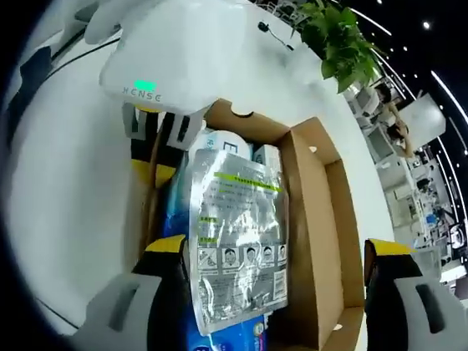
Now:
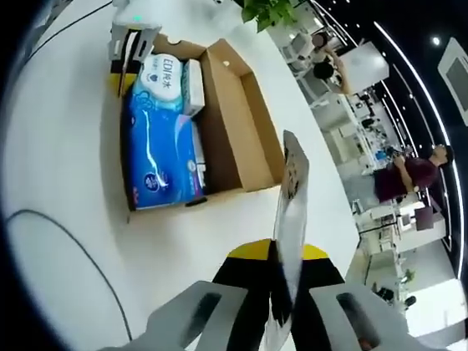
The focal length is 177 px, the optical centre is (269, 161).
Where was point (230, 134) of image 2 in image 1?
[318, 289]
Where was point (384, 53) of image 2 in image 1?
[441, 106]
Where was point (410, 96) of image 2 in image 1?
[465, 152]
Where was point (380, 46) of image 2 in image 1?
[438, 98]
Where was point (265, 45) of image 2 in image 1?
[339, 105]
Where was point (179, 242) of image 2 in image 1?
out of view
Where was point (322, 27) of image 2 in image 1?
[380, 77]
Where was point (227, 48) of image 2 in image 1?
[318, 129]
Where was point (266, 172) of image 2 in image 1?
[339, 300]
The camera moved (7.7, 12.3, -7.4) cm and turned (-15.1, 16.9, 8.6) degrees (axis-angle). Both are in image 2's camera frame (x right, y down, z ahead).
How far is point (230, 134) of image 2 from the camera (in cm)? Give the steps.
In image 1: (318, 289)
Lens distortion: too large to triangulate
Depth by eye ≈ 25.6 cm
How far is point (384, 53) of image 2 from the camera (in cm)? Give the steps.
In image 1: (441, 106)
Lens distortion: too large to triangulate
Depth by eye ≈ 333.4 cm
